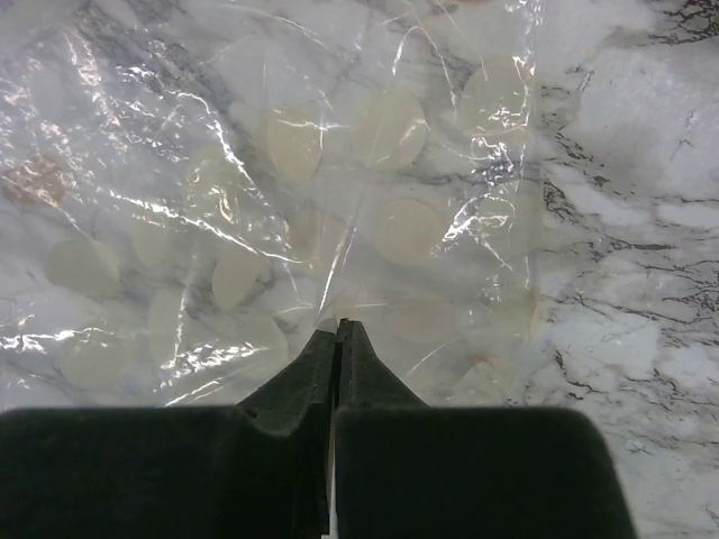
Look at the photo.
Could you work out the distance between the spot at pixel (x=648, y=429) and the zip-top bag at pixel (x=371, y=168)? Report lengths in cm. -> ~16.8 cm
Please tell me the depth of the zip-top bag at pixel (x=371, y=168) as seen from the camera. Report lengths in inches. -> Around 6.7 in.
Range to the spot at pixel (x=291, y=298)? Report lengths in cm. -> It's 20.6 cm away.
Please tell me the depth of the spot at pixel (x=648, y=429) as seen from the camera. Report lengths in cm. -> The camera is 19.5 cm from the spot at pixel (x=648, y=429).
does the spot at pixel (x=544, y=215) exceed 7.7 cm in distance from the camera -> yes
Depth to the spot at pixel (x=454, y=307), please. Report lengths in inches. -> It's roughly 7.4 in from the lens.
